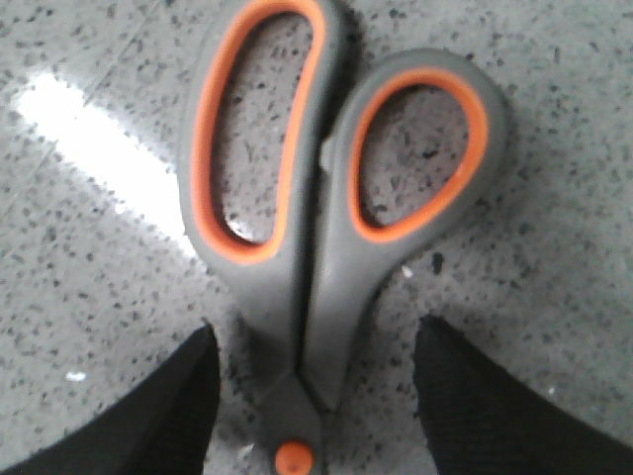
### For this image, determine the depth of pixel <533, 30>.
12.3 cm

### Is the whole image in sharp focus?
No, it is somewhat soft overall, and the dark shapes at the bottom edge are especially blurry.

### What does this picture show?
A pair of grey and orange scissors lies on a speckled grey surface, with two dark, blurry gripper fingers at the bottom edge of the view.

